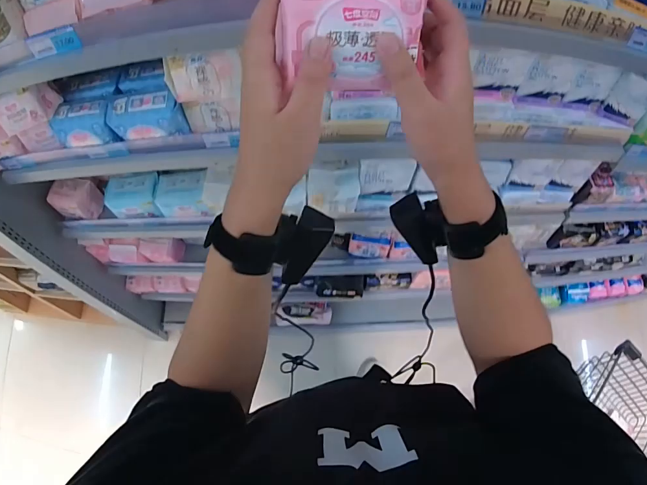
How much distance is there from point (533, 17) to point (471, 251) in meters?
0.295

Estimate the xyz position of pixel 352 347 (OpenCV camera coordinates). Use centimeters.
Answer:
(11.1, 39.3, 145.0)

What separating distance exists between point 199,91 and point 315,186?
0.908 feet

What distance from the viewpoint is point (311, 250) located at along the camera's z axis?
34.0cm

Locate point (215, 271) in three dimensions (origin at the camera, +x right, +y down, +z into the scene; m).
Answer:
(-0.087, 0.024, 0.315)

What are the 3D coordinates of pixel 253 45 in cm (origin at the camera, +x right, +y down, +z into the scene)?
(-4.7, -13.6, 24.7)

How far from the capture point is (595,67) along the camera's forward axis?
44.7 cm

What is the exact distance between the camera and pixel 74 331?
2422 mm

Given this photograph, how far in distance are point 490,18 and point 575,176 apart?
18.54 inches

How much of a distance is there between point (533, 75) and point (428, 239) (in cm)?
33.2

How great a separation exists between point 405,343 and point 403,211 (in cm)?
117.5

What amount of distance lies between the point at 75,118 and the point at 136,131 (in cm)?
10.6

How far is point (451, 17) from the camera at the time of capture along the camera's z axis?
0.246 m

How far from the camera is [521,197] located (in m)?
0.742

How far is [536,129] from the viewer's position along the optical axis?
0.553 meters

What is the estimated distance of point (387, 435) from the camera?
31.7 cm

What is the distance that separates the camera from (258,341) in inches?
14.38

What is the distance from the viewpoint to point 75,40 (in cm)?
35.9
